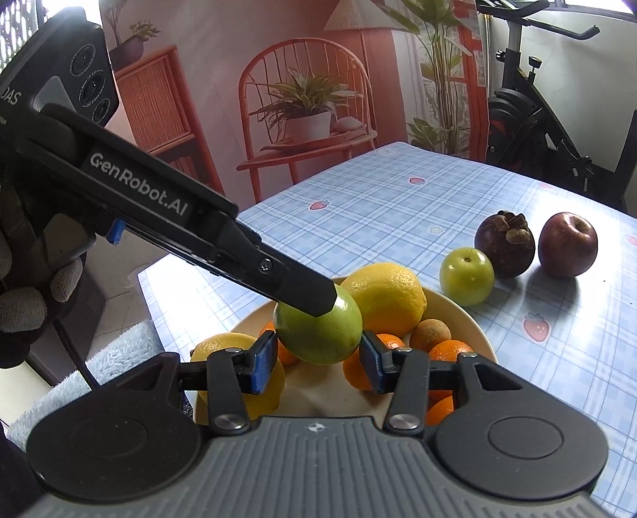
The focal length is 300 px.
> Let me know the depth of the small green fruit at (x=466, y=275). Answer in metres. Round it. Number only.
0.20
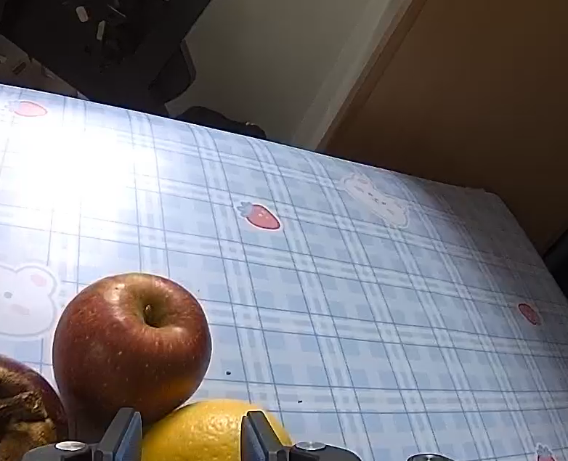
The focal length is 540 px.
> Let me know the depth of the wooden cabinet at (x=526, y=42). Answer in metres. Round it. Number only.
0.52
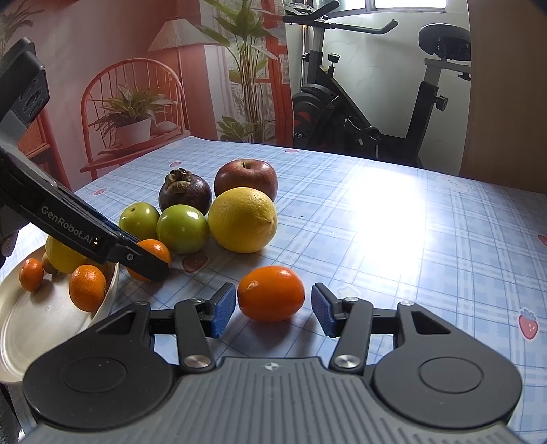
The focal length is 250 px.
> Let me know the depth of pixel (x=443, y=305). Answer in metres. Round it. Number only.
0.15
